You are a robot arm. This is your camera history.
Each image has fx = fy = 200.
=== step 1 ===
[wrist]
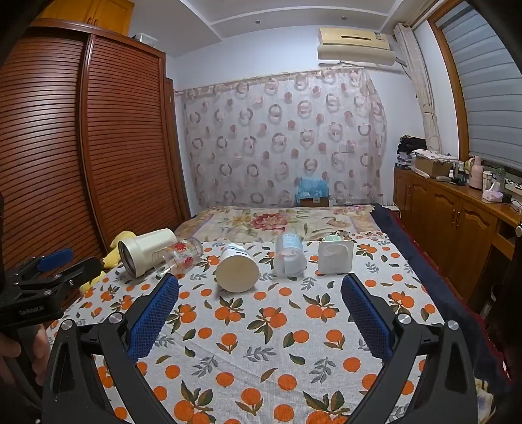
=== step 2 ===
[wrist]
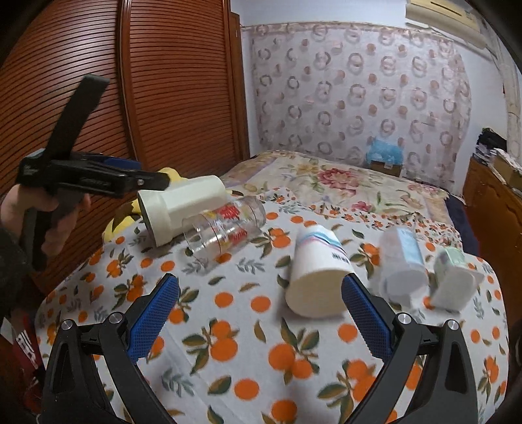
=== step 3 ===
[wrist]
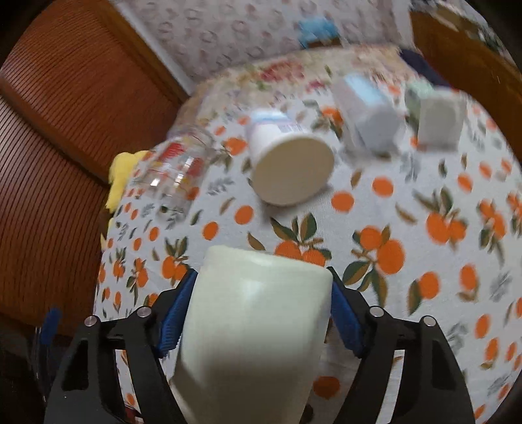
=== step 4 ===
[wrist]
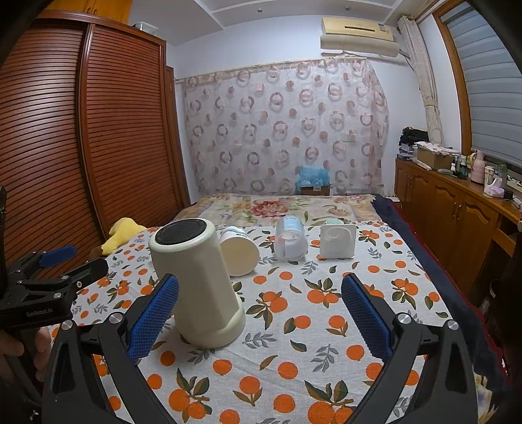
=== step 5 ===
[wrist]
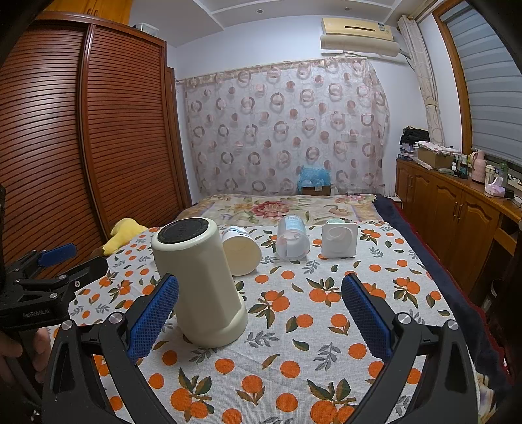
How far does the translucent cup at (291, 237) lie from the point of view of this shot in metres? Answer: 0.34 metres
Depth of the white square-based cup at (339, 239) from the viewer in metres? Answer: 0.33 metres
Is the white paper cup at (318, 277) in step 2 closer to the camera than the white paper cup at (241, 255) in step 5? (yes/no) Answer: Yes
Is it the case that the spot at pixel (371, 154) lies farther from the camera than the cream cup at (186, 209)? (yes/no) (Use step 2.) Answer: Yes
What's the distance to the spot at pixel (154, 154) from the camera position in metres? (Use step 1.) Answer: 1.18 metres
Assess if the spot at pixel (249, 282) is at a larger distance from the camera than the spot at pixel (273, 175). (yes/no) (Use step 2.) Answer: No
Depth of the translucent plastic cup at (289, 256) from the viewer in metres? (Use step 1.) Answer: 0.34 metres
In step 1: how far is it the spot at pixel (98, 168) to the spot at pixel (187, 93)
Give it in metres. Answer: 1.85 metres
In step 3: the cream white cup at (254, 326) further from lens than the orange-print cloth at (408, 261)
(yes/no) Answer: No
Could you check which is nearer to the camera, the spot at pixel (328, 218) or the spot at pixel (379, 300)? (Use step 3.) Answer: The spot at pixel (379, 300)
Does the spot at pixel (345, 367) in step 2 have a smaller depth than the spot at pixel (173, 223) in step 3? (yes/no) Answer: Yes
